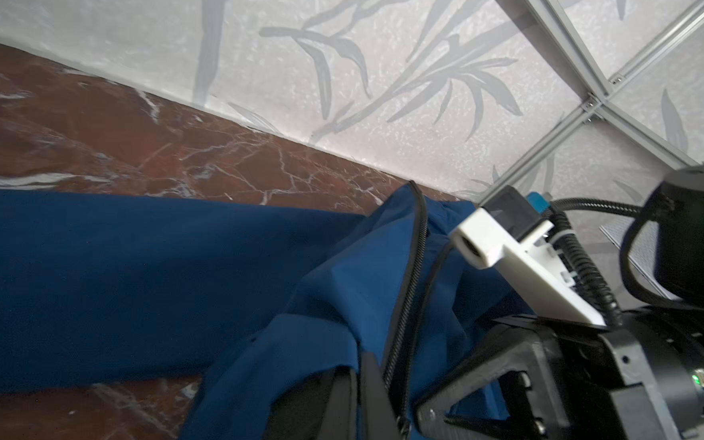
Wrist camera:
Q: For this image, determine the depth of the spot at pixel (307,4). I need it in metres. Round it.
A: 0.39 m
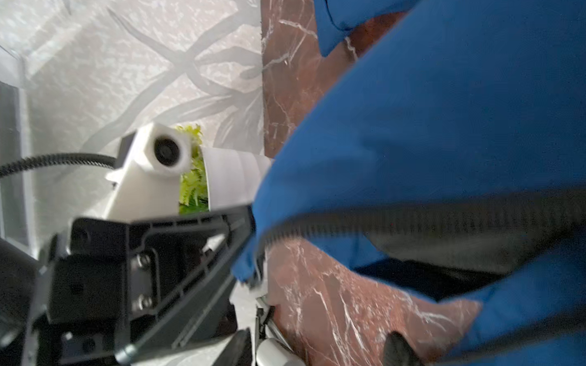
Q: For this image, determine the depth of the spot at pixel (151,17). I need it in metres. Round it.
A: 0.47 m
